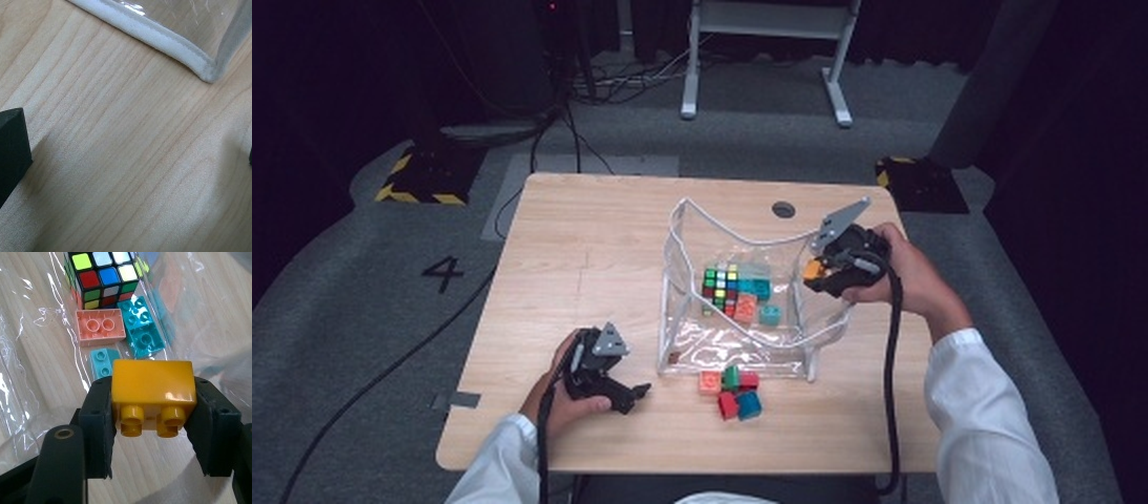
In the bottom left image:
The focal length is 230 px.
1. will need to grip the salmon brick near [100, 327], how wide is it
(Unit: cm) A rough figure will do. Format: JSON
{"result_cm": 5}
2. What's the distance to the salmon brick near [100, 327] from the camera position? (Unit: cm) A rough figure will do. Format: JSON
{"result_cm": 23}
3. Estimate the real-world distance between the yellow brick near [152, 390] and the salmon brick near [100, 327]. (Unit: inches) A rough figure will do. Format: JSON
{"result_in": 6}
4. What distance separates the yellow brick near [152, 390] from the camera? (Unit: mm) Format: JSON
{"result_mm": 83}
